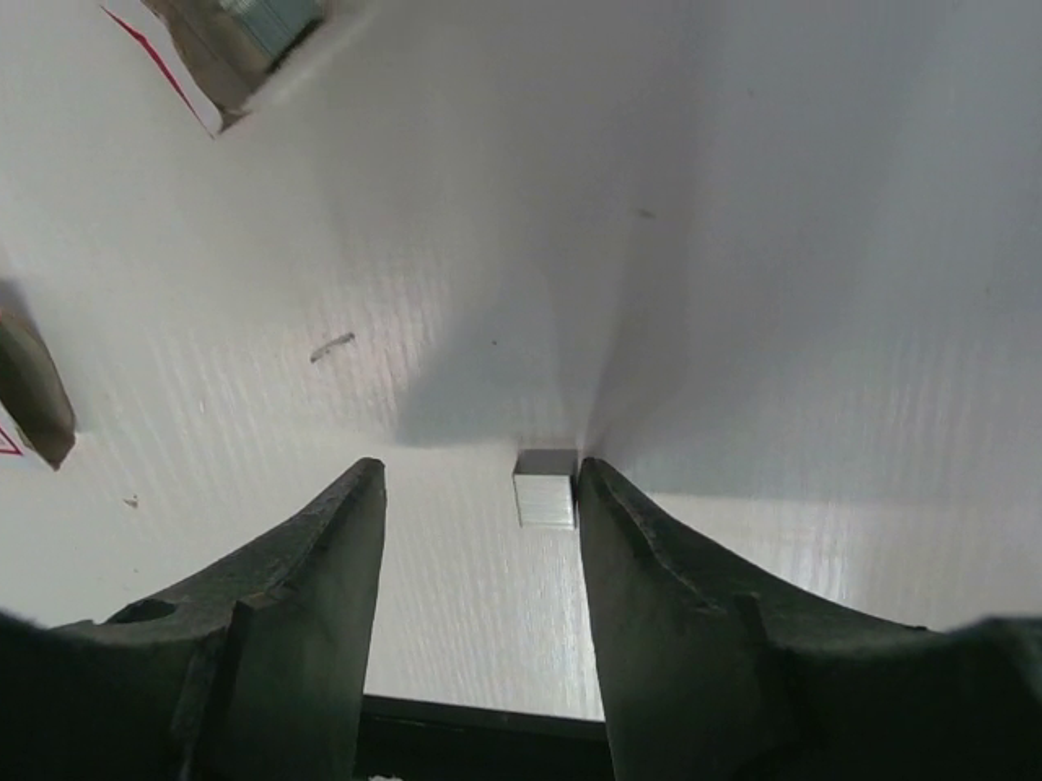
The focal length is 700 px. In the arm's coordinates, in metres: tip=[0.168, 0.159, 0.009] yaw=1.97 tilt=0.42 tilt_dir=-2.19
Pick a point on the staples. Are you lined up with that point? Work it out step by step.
Staples: pixel (544, 485)
Where the gripper would land: (486, 455)
Offset right in the image ≈ 0.014 m
Offset up in the image ≈ -0.004 m
Image right, in the arm's axes = (cos(yaw), sin(yaw)) = (cos(1.97), sin(1.97)) = (-0.389, 0.921)
Image up, in the arm's axes = (-sin(yaw), cos(yaw)) = (-0.921, -0.389)
Move = offset right × image right + offset up × image up = 0.014 × (-0.389, 0.921) + (-0.004) × (-0.921, -0.389) = (-0.002, 0.014) m
New position = tip + move = (0.168, 0.159) + (-0.002, 0.014) = (0.166, 0.173) m
Distance to move = √((-0.002)² + 0.014²) = 0.014 m
Lined up (within 0.02 m)? 0.014 < 0.02, so yes
